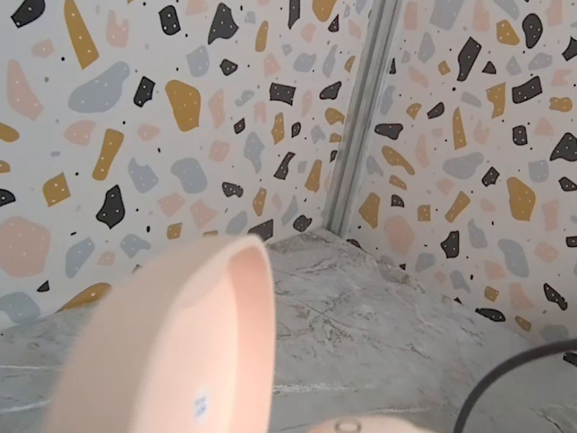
1. Can you tell me whether the spot at (554,432) or the spot at (481,361) is closer to the camera?
The spot at (554,432).
2. Does the camera see the spot at (346,214) at a greater distance than the spot at (436,68)? True or false?
True.
3. What's the depth to the spot at (40,7)? Use centimetres. A rough figure will do.
48 centimeters.
4. Depth reading at the spot at (121,33)? Use centimetres. A rough figure will do.
54 centimeters.
5. For this image, determine the depth of the spot at (5,360). Use centimetres. A rough figure will do.
50 centimeters.
6. Say how far the spot at (481,361) is from the spot at (436,68). Use centimetres. A rough figure will do.
41 centimeters.
7. So how far is the spot at (554,432) from the spot at (346,214)? Use centimetres. A rough figure will do.
48 centimeters.
